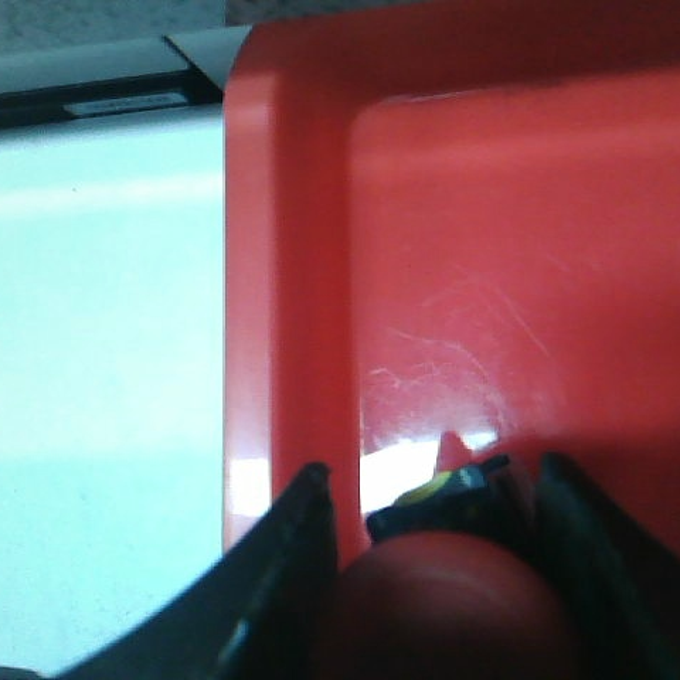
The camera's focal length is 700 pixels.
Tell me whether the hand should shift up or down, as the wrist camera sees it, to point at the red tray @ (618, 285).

Up.

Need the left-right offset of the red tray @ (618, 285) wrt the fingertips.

Right 1.8 inches.

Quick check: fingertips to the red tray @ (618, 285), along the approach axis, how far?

Approximately 3.0 inches.

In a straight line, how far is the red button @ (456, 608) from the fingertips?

Approximately 1.1 inches.

